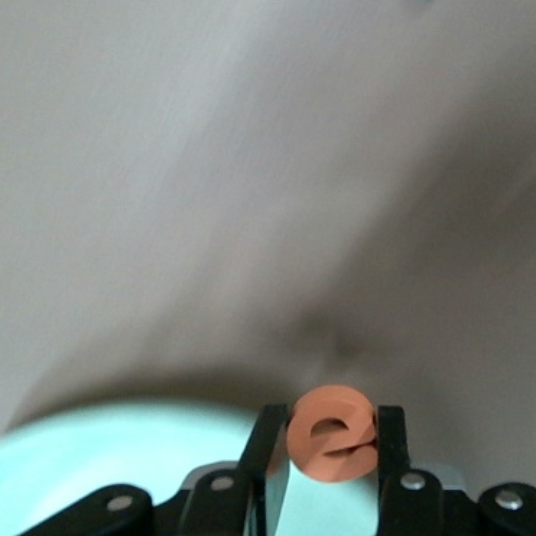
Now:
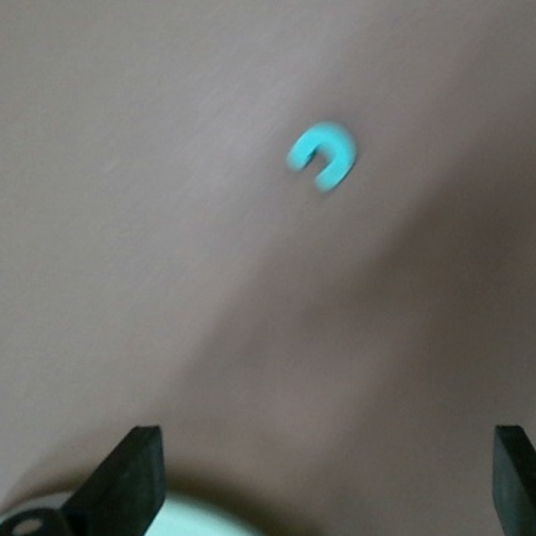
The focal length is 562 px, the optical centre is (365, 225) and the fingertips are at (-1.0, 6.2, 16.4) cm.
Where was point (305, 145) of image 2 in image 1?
out of view
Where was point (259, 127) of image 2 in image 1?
out of view
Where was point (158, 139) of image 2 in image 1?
out of view
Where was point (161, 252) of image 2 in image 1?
[200, 85]
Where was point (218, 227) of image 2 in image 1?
[278, 50]
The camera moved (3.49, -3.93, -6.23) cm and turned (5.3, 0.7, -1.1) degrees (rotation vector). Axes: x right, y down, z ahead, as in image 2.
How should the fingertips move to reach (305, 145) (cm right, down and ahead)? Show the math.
In image 1: out of view, so can't triangulate
Estimated depth ~ 23.0 cm
Right of the camera = (x - centre x) * depth / focal length = (305 - 365) * 23.0 / 562 = -2.5 cm
Down from the camera = (y - centre y) * depth / focal length = (145 - 225) * 23.0 / 562 = -3.3 cm
From the fingertips = (right, down, depth) - fingertips = (-2.5, -3.3, 23.0) - (-1.0, 6.2, 16.4) = (-1.5, -9.5, 6.6) cm
Between the fingers? no
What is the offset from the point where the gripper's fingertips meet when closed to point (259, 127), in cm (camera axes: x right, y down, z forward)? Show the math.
In image 1: out of view, so can't triangulate
Estimated depth ~ 23.5 cm
Right of the camera = (x - centre x) * depth / focal length = (259 - 365) * 23.5 / 562 = -4.4 cm
Down from the camera = (y - centre y) * depth / focal length = (127 - 225) * 23.5 / 562 = -4.1 cm
From the fingertips = (right, down, depth) - fingertips = (-4.4, -4.1, 23.5) - (-1.0, 6.2, 16.4) = (-3.4, -10.3, 7.1) cm
Between the fingers? no
